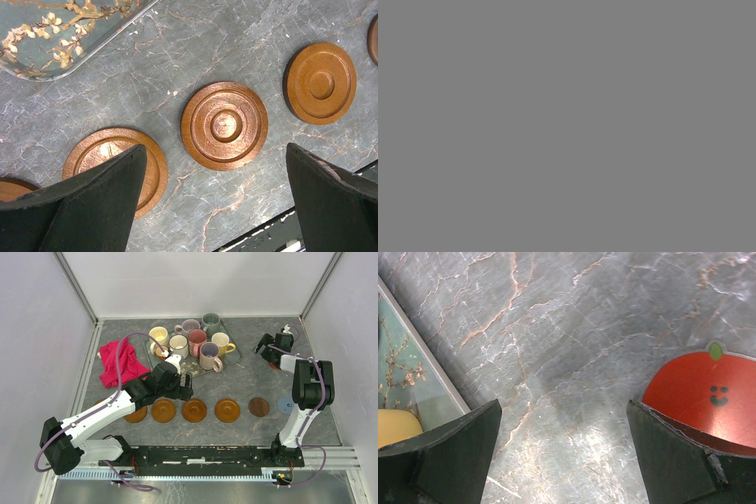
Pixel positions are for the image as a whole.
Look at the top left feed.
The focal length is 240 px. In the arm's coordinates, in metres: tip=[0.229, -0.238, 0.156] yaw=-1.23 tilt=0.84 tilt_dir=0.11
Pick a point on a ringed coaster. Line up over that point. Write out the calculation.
Ringed coaster: pixel (224, 125)
Spot straight below the gripper: (186, 126)
Error right in the picture ≈ 0.046 m
Error up in the picture ≈ -0.001 m
Picture right, in the arm's axes = (cos(yaw), sin(yaw)) = (cos(-1.23), sin(-1.23)) = (0.334, -0.942)
Picture up, in the arm's axes = (-sin(yaw), cos(yaw)) = (0.942, 0.334)
Move = error right × picture right + error up × picture up = 0.046 × (0.334, -0.942) + (-0.001) × (0.942, 0.334) = (0.014, -0.044) m
Target = tip + move = (0.229, -0.238) + (0.014, -0.044) = (0.243, -0.282) m
Length of the move = √(0.014² + (-0.044)²) = 0.046 m
Lined up already (within 0.02 m)? 0.046 ≥ 0.02, so no
